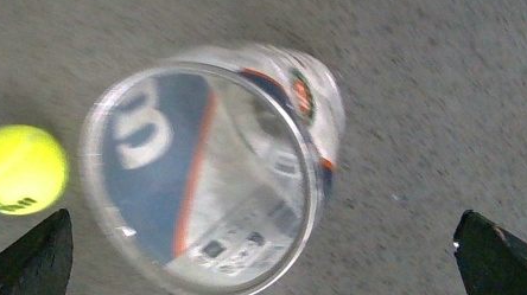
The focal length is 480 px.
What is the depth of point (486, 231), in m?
0.092
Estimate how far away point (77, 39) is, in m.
0.379
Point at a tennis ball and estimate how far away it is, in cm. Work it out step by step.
Position in the image: (18, 162)
Opposite edges: (17, 126), (17, 213)
Apparent span = 213 − 126 = 87 px
Physical span ≈ 6.6 cm
Distance from the camera = focal length × physical span ÷ apparent span = 480 × 6.6 ÷ 87 = 36.4 cm
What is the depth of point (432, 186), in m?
0.320
